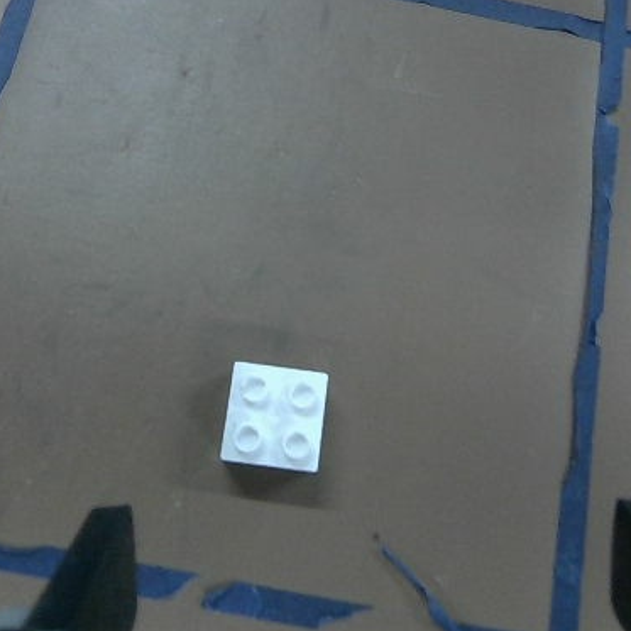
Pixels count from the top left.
Prompt: How far off is the white block at column 276, row 401 from the hand's fingertips? Use centimetres. Answer in JSON.
Response: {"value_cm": 9.9}

